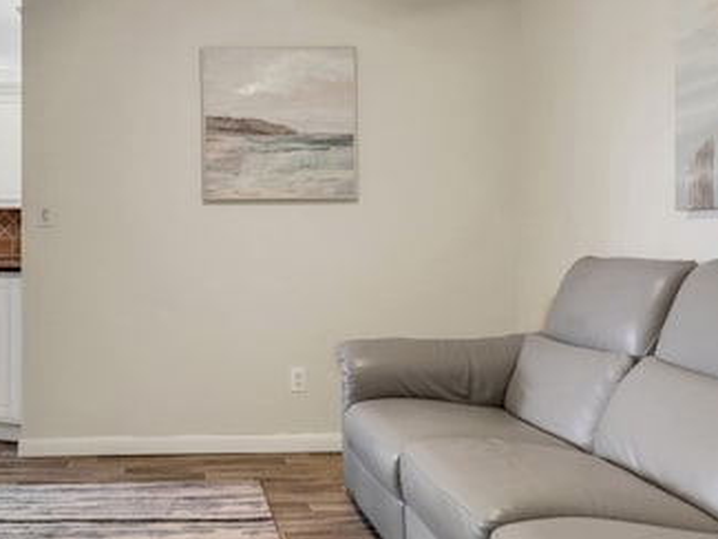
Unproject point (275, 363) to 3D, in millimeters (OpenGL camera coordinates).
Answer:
(-428, -475, -4381)

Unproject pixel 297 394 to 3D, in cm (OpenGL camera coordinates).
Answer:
(-32, -63, -440)

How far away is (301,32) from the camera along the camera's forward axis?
14.4 feet

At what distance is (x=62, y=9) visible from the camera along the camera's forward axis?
422 centimetres

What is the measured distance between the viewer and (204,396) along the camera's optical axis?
433 cm

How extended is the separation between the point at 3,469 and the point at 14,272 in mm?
1063

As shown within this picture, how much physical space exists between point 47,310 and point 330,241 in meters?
1.44

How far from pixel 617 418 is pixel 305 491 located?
5.30 feet

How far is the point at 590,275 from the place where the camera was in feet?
10.5

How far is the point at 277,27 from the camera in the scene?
438cm

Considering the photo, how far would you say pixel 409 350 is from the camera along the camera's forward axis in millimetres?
3414

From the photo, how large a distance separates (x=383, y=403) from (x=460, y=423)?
422mm

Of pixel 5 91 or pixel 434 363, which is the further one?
pixel 5 91

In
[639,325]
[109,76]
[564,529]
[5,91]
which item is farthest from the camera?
[5,91]

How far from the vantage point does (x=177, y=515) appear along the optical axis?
3.28 m

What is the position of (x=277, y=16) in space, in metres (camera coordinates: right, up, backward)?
(-0.41, 1.26, -4.38)

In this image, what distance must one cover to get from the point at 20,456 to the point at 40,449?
10 centimetres

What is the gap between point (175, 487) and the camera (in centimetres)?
368

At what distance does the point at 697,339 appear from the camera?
7.85ft

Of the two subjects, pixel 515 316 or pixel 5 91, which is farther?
pixel 5 91

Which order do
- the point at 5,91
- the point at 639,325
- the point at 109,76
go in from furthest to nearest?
the point at 5,91, the point at 109,76, the point at 639,325

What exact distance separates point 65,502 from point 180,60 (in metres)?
2.19
